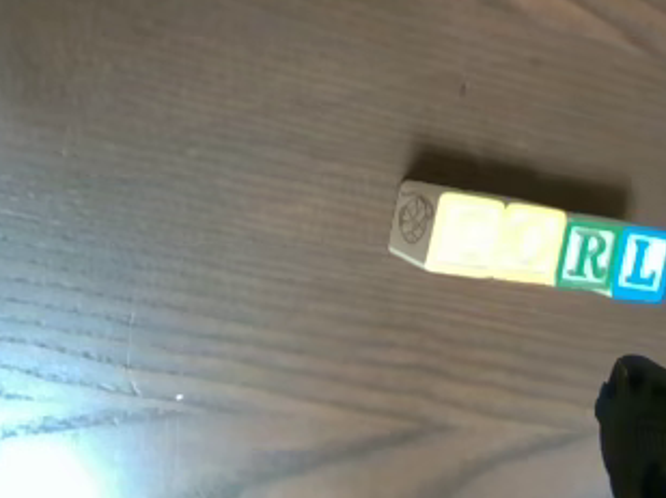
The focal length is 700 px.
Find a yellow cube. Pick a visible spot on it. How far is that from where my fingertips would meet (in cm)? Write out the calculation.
Where the fingertips would meet: pixel (250, 398), depth ≈ 9.5 cm
Yellow cube: pixel (533, 223), depth ≈ 27.0 cm
Forward = object depth − fingertip depth = 27.0 − 9.5 = 17.5 cm
Right of the fingertips ≈ 10.8 cm
Down from the fingertips ≈ -0.5 cm
Straight-line distance = √(forward² + right² + down²) = √(17.5² + 10.8² + (-0.5)²) = 20.6 cm
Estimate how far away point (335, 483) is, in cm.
29.1
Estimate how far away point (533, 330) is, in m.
0.315
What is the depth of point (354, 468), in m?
0.293
